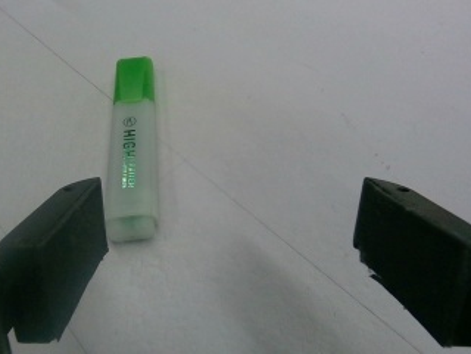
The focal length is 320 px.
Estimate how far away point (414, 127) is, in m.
0.185
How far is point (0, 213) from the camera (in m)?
0.166
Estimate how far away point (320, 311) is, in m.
0.134
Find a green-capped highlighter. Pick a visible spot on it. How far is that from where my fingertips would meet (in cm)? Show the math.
Where the fingertips would meet: pixel (226, 195), depth ≈ 11.2 cm
Green-capped highlighter: pixel (131, 210), depth ≈ 14.7 cm
Forward = object depth - fingertip depth = 14.7 - 11.2 = 3.5 cm
Right of the fingertips ≈ -4.1 cm
Down from the fingertips ≈ 0.9 cm
Straight-line distance = sqrt(forward^2 + right^2 + down^2) = sqrt(3.5^2 + (-4.1)^2 + 0.9^2) = 5.5 cm
